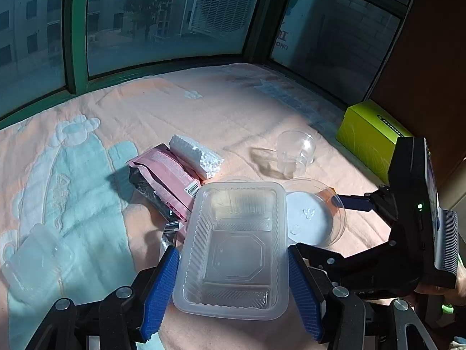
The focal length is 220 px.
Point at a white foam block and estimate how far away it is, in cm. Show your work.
Pixel: (205, 162)
Edge pixels: (170, 139), (218, 172)
Span in pixels = √((218 − 170)² + (172 − 139)²) = 58 px
Actual span ≈ 6.9 cm
Depth = focal length × actual span ÷ span in pixels = 220 × 6.9 ÷ 58 = 26.2 cm
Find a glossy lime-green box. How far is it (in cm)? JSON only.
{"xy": [369, 132], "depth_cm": 37.2}
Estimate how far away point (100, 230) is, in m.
0.21
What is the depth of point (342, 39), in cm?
62.3
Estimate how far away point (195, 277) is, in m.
0.13
